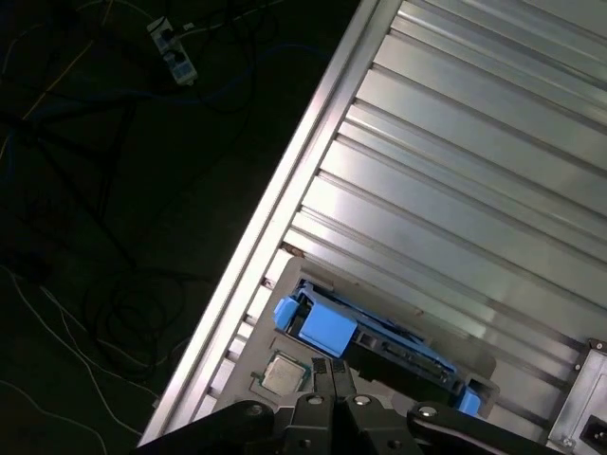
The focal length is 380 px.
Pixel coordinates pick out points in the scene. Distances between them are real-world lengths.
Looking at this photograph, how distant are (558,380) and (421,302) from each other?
0.484ft

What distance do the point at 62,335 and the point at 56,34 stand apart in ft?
3.335

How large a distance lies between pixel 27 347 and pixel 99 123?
0.789m

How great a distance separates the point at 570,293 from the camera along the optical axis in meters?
0.356

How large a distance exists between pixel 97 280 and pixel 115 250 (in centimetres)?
11.5

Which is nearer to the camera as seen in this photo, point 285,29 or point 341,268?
point 341,268

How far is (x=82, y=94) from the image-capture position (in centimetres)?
124.9

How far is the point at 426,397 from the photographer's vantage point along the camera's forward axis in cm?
20.5

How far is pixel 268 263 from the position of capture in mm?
370

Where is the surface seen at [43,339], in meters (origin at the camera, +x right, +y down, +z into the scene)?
(-0.874, 0.361, 1.245)

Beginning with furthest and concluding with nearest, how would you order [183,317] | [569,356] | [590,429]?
[183,317], [569,356], [590,429]

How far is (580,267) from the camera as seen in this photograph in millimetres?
356

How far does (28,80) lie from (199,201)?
72.5cm

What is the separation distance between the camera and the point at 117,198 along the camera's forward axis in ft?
4.057

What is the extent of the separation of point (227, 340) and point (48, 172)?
1.216m

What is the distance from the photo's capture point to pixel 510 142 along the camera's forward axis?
0.365 m

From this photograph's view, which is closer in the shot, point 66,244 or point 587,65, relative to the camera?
point 587,65

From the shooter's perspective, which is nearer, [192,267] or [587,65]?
[587,65]

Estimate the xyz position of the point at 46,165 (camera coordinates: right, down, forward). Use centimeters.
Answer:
(-86.3, -22.6, 124.8)

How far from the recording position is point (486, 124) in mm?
366

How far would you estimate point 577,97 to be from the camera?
364 millimetres

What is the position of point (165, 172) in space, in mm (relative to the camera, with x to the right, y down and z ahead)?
(-456, -200, 1236)

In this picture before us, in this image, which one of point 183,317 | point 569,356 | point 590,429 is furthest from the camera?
point 183,317
